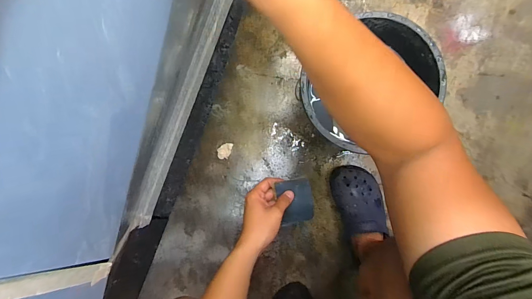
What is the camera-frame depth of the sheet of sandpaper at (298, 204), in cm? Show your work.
Edge pixels: (291, 179), (300, 222)
Actual size across the line of sight ≈ 8.7 cm
Size in the image = √((300 − 291)² + (222 − 179)²) = 44 px
Focal length ≈ 280 px
Depth = focal length × actual size ÷ size in the image = 280 × 8.7 ÷ 44 = 55.4 cm
